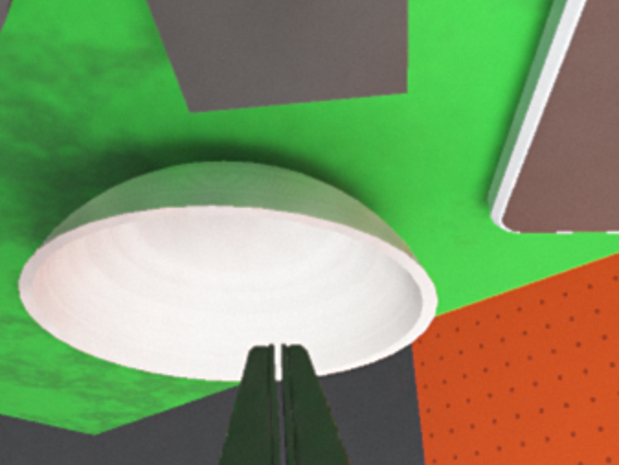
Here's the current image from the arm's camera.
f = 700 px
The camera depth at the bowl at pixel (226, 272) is 20.3cm.
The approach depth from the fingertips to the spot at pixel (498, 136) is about 5.2cm.
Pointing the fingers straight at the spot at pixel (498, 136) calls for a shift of 5.1cm right and 1.1cm up.
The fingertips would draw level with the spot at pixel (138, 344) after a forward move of 6.2cm.
